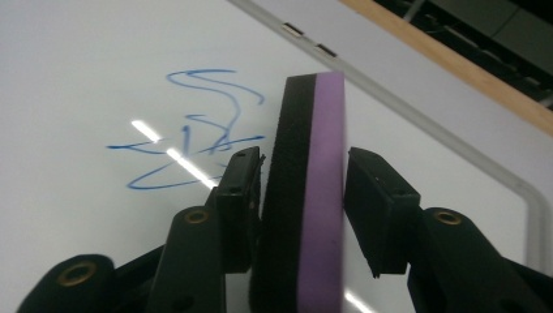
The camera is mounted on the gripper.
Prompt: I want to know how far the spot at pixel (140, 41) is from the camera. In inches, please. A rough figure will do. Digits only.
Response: 7

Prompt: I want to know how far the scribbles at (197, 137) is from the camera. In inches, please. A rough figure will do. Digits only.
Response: 6

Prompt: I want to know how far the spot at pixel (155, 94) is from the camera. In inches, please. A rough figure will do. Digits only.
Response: 7

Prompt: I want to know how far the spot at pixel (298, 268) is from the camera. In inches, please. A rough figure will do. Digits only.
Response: 3

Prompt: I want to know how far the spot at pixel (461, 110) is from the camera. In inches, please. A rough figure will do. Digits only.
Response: 10

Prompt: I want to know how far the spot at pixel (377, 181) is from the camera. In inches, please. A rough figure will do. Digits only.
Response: 3

